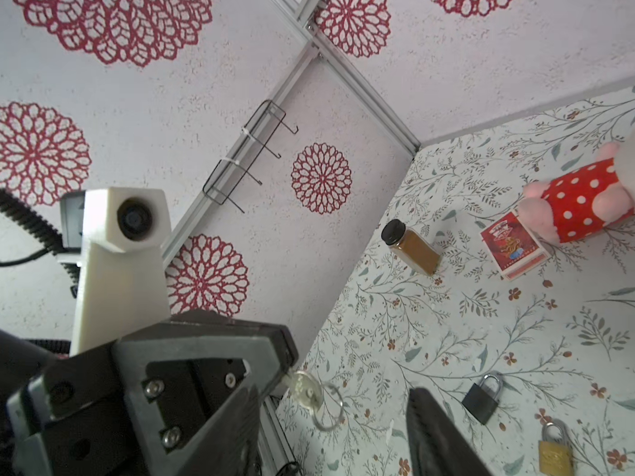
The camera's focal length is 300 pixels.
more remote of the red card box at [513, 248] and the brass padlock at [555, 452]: the red card box
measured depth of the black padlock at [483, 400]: 13.3 in
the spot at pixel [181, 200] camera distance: 25.9 in
